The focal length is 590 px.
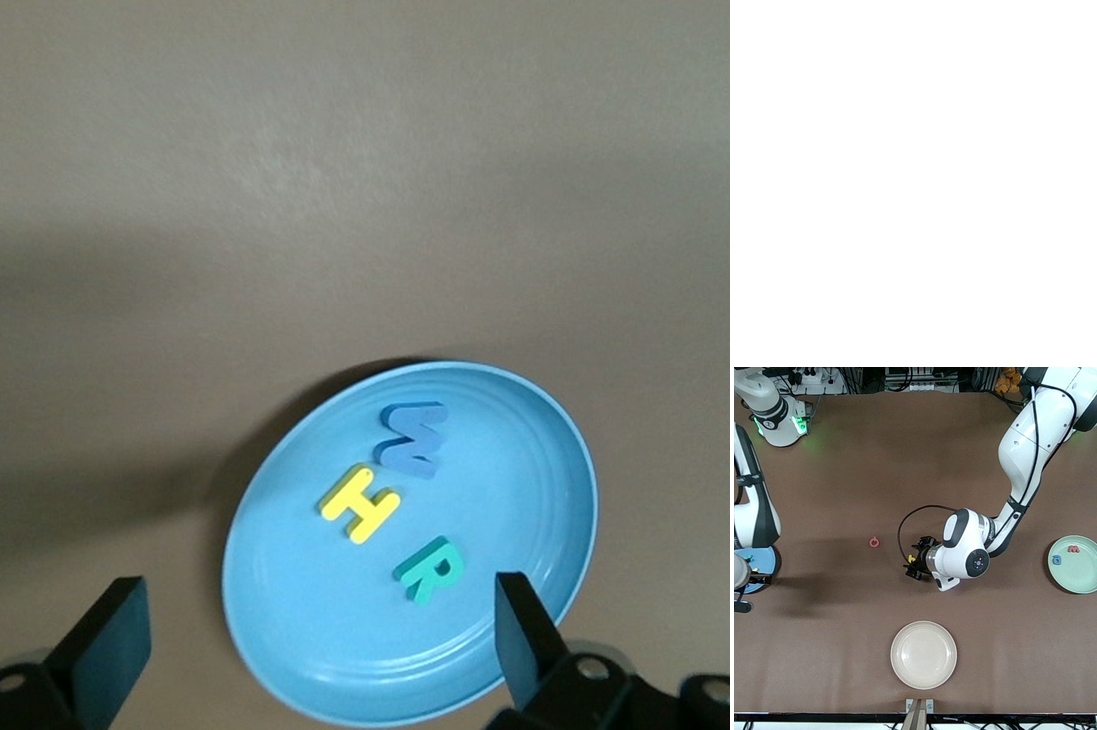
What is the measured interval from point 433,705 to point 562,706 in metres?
0.255

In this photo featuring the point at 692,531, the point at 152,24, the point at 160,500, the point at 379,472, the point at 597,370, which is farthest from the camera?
the point at 692,531

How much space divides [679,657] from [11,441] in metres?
0.433

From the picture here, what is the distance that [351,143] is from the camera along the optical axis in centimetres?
25.7

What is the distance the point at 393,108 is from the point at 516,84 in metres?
0.063

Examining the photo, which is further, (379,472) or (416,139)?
(379,472)

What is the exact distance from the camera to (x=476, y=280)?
0.291 meters

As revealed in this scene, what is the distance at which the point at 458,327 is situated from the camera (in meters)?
0.293

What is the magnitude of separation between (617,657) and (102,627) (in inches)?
14.52

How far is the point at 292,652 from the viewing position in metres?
0.291

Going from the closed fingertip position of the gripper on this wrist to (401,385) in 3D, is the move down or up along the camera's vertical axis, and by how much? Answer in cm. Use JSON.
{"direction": "up", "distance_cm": 5.1}

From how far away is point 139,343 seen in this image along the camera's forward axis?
0.248m

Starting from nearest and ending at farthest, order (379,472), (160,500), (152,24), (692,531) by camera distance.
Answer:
(152,24) → (160,500) → (379,472) → (692,531)

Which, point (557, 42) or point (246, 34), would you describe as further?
point (557, 42)

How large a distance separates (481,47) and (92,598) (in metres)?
0.307

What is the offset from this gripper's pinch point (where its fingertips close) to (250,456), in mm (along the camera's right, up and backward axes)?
(-42, 17, -111)

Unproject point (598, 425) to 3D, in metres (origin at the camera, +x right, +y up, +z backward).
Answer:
(0.133, -0.034, -0.335)

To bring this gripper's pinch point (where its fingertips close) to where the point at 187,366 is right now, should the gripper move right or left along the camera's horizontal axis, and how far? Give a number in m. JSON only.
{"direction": "left", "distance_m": 0.066}

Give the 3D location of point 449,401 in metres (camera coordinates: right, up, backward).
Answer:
(0.042, -0.018, -0.293)

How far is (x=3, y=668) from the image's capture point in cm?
10.5

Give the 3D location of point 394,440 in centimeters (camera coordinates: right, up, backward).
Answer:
(1.5, -3.7, -29.0)

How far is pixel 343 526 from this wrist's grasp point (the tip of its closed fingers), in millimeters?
131

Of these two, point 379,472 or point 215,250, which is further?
point 379,472

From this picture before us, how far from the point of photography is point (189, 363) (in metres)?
0.257

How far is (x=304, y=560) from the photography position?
290 mm

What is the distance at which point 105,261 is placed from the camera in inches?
9.34

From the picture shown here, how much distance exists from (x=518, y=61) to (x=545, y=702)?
267mm
